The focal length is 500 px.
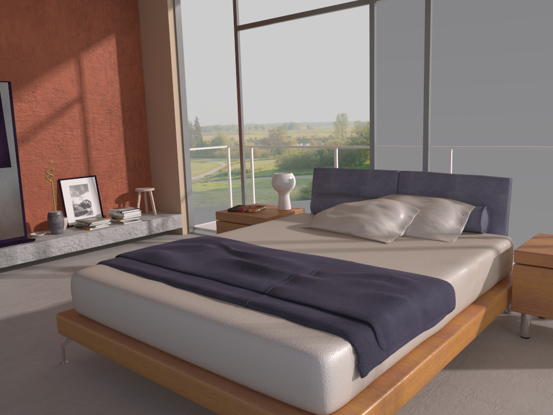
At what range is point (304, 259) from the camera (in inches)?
114

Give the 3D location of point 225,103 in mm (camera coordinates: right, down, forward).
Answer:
(-2329, -4710, 22841)

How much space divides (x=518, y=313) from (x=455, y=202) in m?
0.89

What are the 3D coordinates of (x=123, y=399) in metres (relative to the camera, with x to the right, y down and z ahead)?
(-0.78, 0.98, 2.57)

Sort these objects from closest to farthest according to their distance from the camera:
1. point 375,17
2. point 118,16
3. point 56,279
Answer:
point 375,17
point 56,279
point 118,16

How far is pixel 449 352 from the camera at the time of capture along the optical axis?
244 cm

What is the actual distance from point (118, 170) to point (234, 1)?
248cm

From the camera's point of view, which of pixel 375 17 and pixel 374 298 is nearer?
pixel 374 298

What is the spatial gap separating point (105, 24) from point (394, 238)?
14.9 feet

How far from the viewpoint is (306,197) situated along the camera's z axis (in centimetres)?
2417

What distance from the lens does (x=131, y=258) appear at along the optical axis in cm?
307

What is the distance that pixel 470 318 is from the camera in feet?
8.79

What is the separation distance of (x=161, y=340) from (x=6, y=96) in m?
3.69

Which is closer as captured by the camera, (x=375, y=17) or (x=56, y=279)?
(x=375, y=17)

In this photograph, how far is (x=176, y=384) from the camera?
7.39ft

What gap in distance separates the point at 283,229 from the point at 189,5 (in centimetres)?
2054

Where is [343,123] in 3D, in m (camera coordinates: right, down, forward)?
(3.17, -3.96, 23.92)

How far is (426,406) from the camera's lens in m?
2.42

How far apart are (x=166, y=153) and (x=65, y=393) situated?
162 inches

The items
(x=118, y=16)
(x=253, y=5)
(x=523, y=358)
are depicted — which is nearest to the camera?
(x=523, y=358)

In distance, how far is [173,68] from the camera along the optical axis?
6.12 m

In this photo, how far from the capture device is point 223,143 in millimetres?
23112
